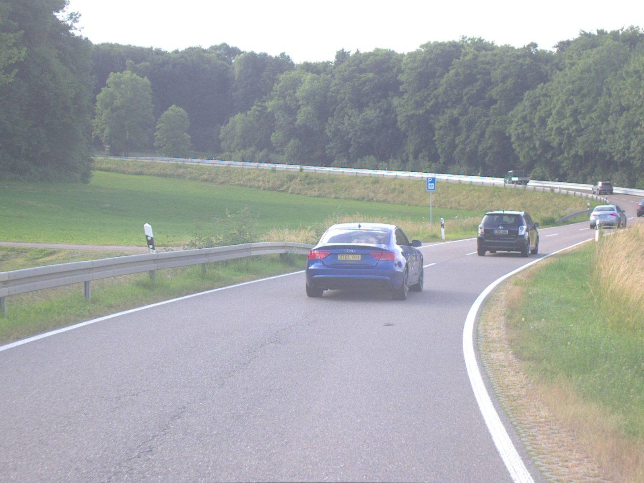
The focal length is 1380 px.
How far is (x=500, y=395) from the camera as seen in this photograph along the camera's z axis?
1227 cm

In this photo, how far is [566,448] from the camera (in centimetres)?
951

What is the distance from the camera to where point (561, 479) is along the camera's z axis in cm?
832

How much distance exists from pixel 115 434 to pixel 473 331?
395 inches

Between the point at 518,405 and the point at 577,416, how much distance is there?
36.9 inches

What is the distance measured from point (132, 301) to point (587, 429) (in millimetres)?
12521

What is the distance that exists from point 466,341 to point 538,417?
631cm

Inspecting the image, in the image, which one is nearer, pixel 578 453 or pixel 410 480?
pixel 410 480

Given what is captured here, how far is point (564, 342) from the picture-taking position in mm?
16305

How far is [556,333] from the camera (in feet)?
58.0

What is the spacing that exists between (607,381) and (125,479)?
617 cm

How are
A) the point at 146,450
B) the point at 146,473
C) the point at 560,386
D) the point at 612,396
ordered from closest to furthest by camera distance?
the point at 146,473 → the point at 146,450 → the point at 612,396 → the point at 560,386

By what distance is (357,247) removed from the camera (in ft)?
77.1

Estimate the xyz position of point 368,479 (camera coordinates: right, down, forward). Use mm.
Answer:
(272, 1376, 8014)

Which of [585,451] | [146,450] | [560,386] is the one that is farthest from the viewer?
[560,386]

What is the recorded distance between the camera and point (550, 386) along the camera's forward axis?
12911 millimetres

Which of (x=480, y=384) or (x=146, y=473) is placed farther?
(x=480, y=384)

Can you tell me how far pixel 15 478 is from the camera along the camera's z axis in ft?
25.5

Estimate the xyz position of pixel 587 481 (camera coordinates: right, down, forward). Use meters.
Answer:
(1.59, 1.43, 8.28)

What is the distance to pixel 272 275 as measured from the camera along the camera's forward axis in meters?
31.7

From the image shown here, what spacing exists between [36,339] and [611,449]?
8.40 metres

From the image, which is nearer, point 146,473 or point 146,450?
point 146,473

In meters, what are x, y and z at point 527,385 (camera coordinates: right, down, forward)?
(1.94, 1.35, 13.07)
